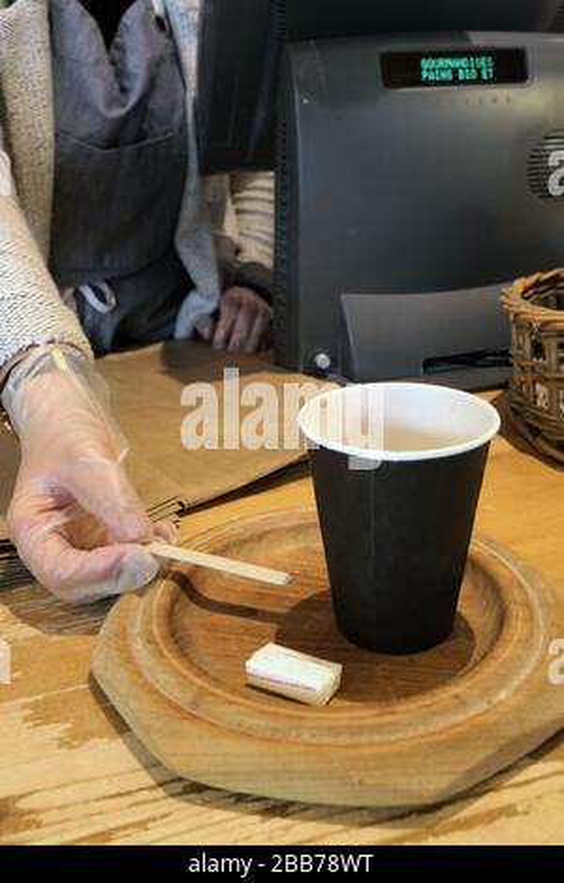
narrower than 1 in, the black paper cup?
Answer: No
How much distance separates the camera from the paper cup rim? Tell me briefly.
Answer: The camera is separated from the paper cup rim by 23.6 in.
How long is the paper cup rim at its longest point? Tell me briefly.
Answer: Lengthwise, the paper cup rim comes in at around 3.1 in.
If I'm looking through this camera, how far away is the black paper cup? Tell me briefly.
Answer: The black paper cup lies at roughly 24.1 in from the camera.
